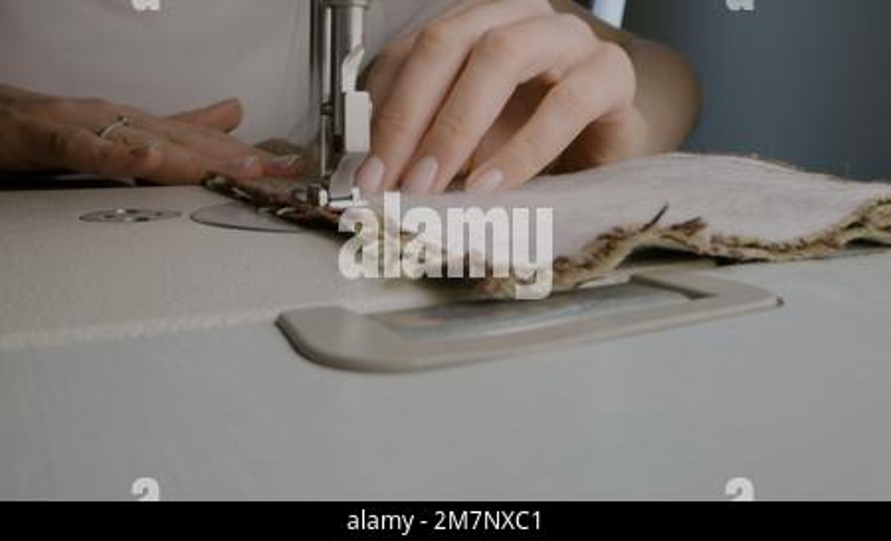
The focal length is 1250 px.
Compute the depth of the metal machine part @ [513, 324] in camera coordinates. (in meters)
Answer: 0.392
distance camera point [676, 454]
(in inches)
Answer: 12.5
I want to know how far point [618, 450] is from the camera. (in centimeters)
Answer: 31.9
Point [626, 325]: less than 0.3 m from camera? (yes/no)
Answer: No
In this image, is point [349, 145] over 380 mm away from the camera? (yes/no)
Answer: Yes
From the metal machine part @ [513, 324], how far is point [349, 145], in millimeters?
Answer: 139
